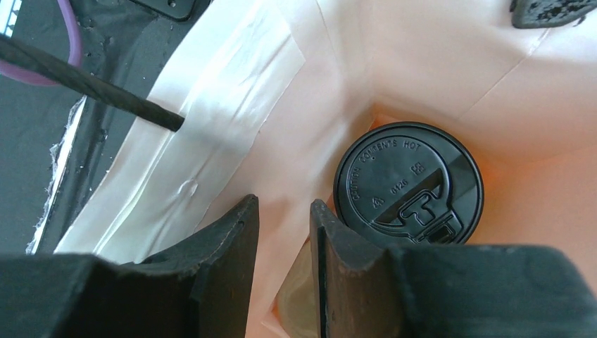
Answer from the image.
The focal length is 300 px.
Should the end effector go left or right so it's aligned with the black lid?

Right.

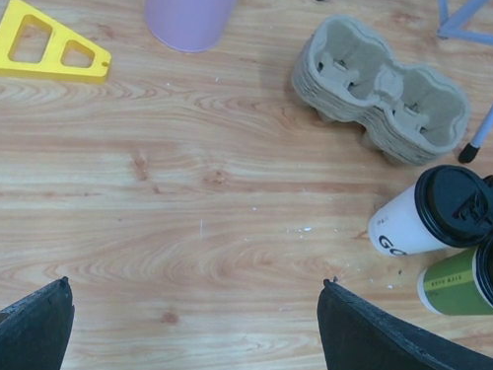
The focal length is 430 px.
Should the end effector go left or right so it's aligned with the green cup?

Right.

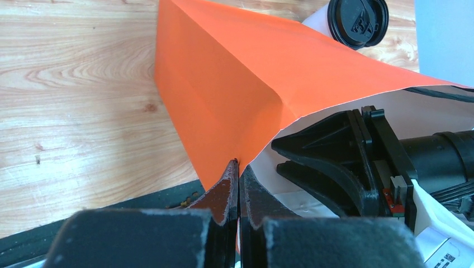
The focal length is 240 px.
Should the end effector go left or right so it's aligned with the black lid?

Right.

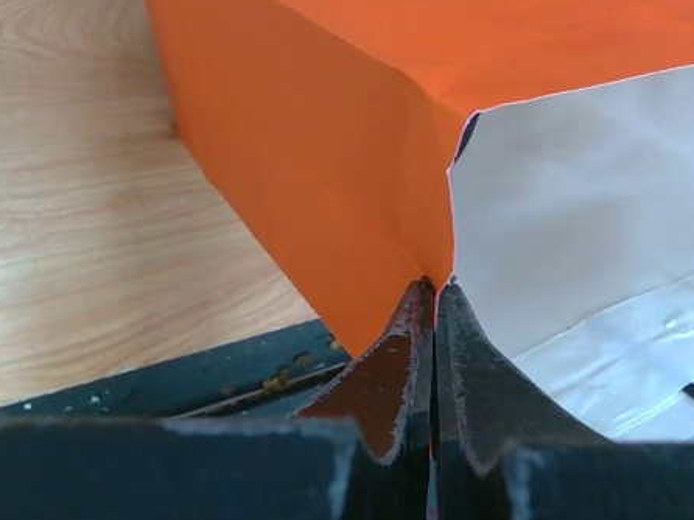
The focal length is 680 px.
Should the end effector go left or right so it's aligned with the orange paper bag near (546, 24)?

Right.

